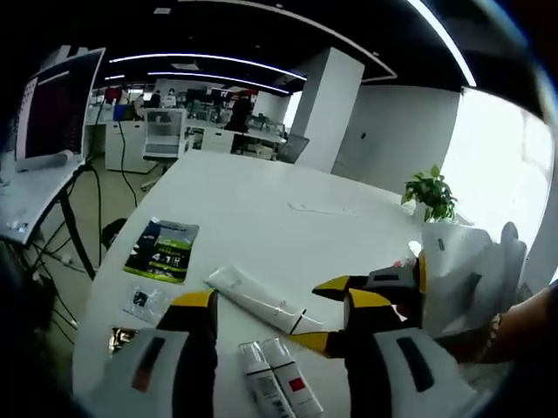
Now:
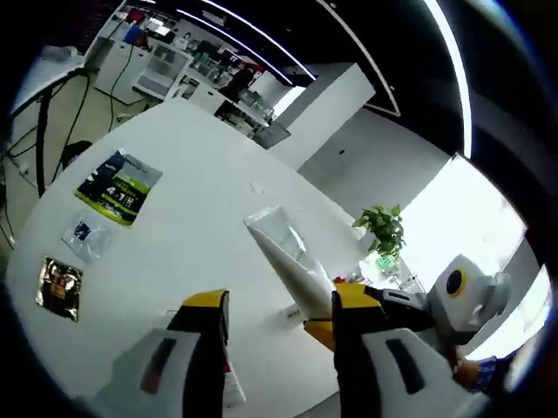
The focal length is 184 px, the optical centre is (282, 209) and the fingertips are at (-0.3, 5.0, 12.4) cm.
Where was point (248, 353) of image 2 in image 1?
[320, 366]
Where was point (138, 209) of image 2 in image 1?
[186, 265]
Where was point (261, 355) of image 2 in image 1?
[332, 366]
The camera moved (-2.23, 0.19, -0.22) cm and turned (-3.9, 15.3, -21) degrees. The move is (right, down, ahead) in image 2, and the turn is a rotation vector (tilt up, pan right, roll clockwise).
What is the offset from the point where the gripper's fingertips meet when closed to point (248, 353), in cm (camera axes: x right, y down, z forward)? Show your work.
Match in image 1: (320, 366)
Lens distortion: too large to triangulate
Estimated depth ~ 18.9 cm
Right of the camera ~ -4.6 cm
Down from the camera ~ 19.6 cm
From the fingertips = (right, down, depth) - fingertips = (-4.6, 19.6, 18.9) - (-0.3, 5.0, 12.4) = (-4.3, 14.6, 6.5) cm
Between the fingers? no
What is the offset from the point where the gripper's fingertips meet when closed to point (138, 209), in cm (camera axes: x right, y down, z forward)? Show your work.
Match in image 1: (186, 265)
Lens distortion: too large to triangulate
Estimated depth ~ 22.0 cm
Right of the camera ~ -22.2 cm
Down from the camera ~ 0.0 cm
From the fingertips = (right, down, depth) - fingertips = (-22.2, 0.0, 22.0) - (-0.3, 5.0, 12.4) = (-21.9, -5.0, 9.6) cm
Between the fingers? no
